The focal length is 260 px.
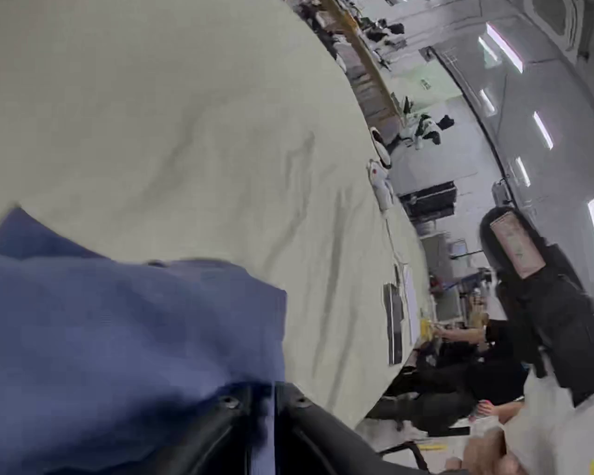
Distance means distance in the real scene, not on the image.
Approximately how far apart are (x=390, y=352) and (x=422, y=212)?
22.380 feet

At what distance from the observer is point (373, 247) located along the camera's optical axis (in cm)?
49.4

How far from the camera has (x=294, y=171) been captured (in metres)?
0.30

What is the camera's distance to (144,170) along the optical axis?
0.443 feet

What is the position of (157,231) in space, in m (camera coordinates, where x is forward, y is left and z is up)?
(0.133, 0.077, 0.005)

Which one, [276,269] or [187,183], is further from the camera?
[276,269]

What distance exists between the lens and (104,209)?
108mm

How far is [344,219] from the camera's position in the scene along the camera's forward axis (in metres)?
0.39

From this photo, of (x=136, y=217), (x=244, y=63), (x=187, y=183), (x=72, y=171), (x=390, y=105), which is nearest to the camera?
(x=72, y=171)

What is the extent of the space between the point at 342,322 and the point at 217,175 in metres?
0.22

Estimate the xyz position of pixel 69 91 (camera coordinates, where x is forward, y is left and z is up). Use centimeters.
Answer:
(9.8, 12.3, 8.9)

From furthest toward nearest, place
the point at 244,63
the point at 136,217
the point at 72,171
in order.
the point at 244,63, the point at 136,217, the point at 72,171

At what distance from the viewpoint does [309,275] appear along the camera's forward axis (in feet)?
0.88

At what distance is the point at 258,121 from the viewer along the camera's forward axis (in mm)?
265

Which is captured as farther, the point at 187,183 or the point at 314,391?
the point at 314,391

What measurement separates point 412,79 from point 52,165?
19.349 feet

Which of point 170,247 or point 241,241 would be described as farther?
point 241,241

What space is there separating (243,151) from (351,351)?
0.870ft

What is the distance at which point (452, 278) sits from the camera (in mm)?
3152

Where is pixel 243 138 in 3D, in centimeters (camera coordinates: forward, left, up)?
(23.1, 4.7, 9.2)

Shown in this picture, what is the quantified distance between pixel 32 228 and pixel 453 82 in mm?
5879

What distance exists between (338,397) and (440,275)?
3.54 metres

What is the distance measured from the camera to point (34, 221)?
2.94 inches
